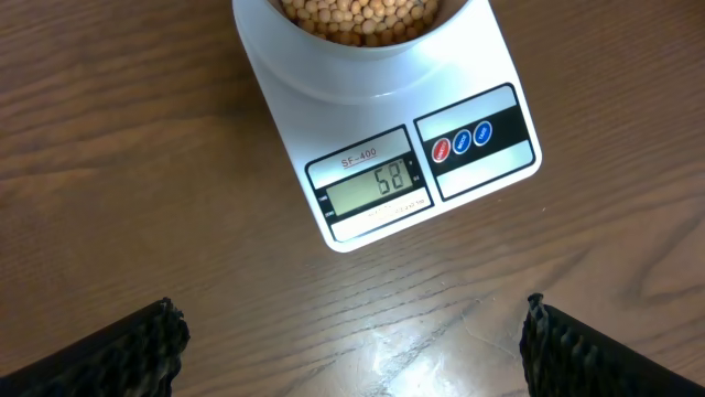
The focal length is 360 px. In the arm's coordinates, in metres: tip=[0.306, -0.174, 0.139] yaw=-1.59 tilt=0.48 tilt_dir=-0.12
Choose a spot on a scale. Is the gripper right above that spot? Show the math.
Scale: pixel (484, 165)
Going straight down, the gripper lands at: (341, 254)
Gap right in the picture ≈ 0.090 m
Gap up in the picture ≈ 0.059 m
Picture right, in the arm's axes = (cos(yaw), sin(yaw)) = (cos(-1.59), sin(-1.59)) = (-0.019, -1.000)
Picture up, in the arm's axes = (-sin(yaw), cos(yaw)) = (1.000, -0.019)
Move = gap right * picture right + gap up * picture up = 0.090 * (-0.019, -1.000) + 0.059 * (1.000, -0.019) = (0.057, -0.091) m
New position = tip + move = (0.306, -0.174) + (0.057, -0.091) = (0.363, -0.265) m
Length of the move = sqrt(0.057^2 + (-0.091)^2) = 0.107 m
Lined up (within 0.02 m)? 0.107 >= 0.02, so no
